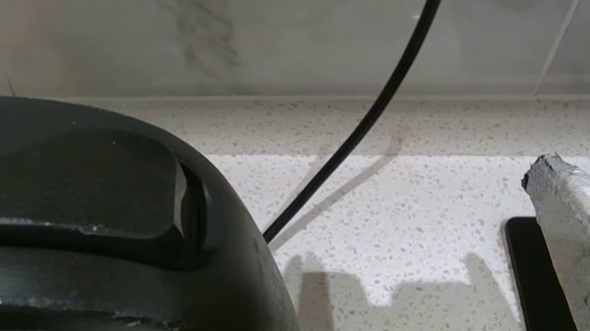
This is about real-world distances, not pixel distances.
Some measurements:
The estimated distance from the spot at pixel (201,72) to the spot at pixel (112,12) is 6.4 cm.
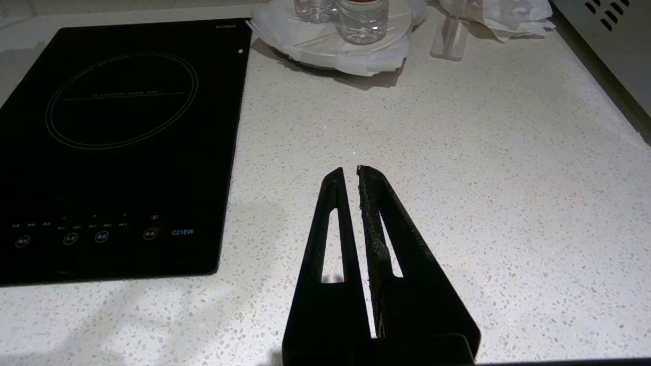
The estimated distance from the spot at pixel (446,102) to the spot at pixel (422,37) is 14.1 cm.
